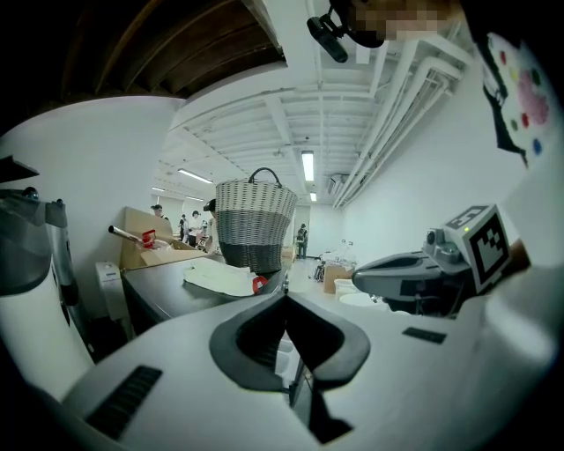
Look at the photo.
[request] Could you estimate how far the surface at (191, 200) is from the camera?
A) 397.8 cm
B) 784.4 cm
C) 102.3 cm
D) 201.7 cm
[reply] A)
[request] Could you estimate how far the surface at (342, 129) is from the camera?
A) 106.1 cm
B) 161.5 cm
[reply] B)
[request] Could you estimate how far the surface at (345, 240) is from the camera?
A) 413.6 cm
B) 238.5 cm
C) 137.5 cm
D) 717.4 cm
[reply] A)
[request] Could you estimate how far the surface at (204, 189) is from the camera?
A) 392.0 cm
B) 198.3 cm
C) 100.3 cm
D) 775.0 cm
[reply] A)
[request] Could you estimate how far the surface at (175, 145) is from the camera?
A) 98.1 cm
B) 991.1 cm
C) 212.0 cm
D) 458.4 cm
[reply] C)
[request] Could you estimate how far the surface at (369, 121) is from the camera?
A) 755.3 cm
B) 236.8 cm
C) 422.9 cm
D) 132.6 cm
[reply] D)
